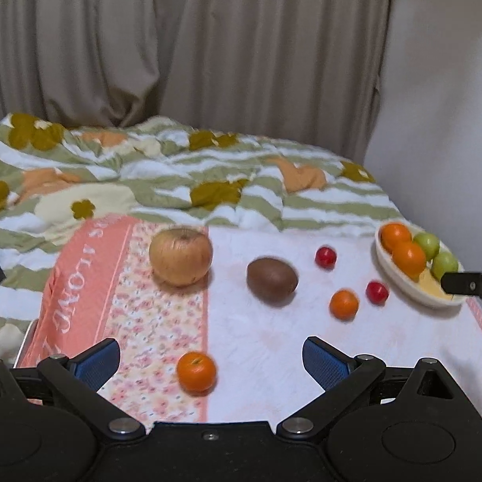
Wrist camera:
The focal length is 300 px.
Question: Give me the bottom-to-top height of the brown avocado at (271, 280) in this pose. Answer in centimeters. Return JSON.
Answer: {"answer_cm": 4}

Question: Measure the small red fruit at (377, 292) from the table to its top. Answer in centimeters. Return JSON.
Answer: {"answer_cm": 2}

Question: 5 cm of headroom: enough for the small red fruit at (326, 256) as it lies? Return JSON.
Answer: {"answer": true}

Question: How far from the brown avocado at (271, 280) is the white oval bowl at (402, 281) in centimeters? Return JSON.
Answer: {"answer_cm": 20}

